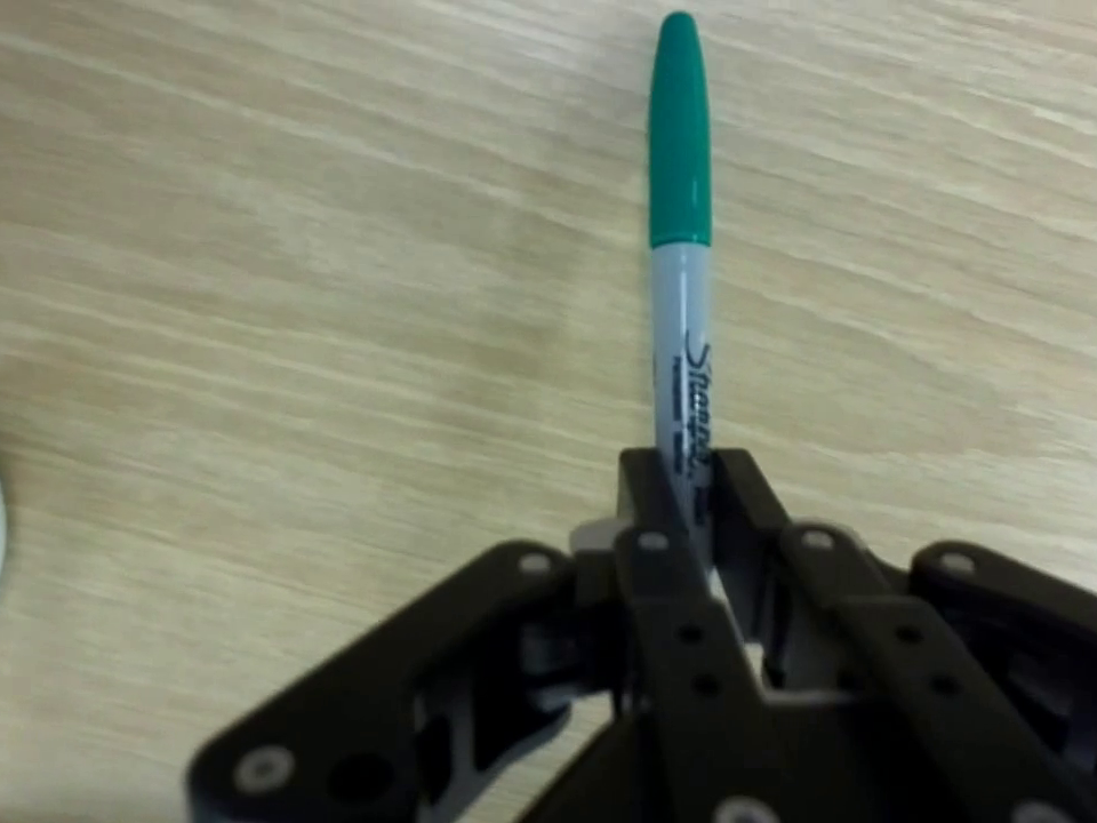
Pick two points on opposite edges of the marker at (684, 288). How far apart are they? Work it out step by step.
Actual size ≈ 1.1 cm
Edges: (652, 289), (709, 288)
Size in the image = √((709 − 652)² + (289 − 288)²) = 57 px
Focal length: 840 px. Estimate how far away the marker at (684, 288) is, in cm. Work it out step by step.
Distance from the camera = focal length × actual size ÷ size in the image = 840 × 1.1 ÷ 57 = 16.2 cm
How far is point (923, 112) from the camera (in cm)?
18.8
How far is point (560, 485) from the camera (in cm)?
21.1
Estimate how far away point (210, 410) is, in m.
0.210
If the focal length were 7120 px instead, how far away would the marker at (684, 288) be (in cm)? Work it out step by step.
Distance from the camera = focal length × actual size ÷ size in the image = 7120 × 1.1 ÷ 57 = 137.4 cm
